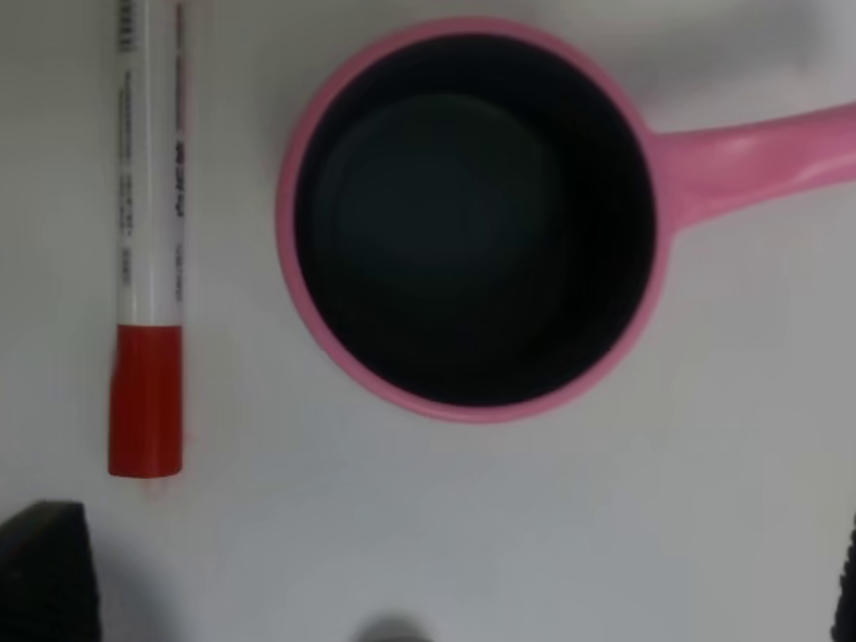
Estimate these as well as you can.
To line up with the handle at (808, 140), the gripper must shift right.
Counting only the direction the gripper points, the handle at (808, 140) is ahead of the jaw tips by 108 mm.
